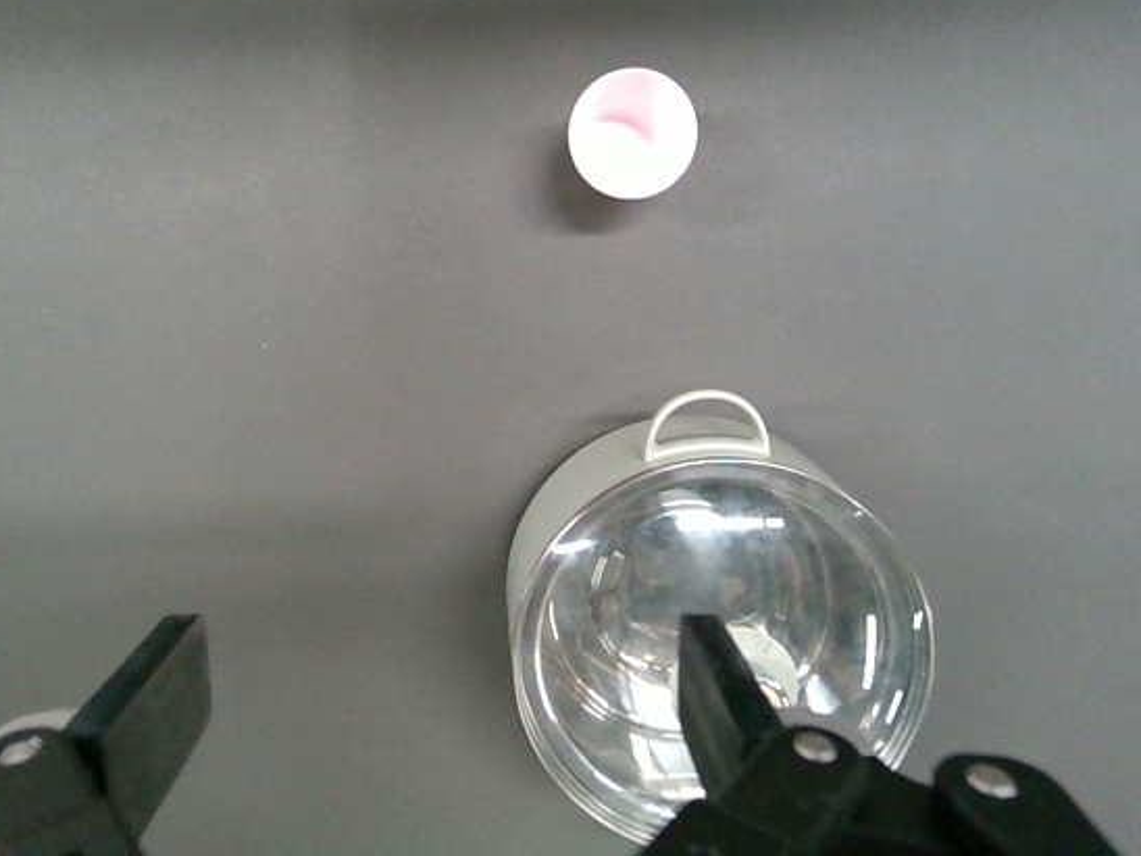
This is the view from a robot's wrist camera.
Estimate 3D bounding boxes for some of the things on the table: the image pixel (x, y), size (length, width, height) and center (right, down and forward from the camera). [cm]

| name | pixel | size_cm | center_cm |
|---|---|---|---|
| small white cup | [634, 130] | [7.9, 7.0, 6.8] | [3.9, -18.9, 52.1] |

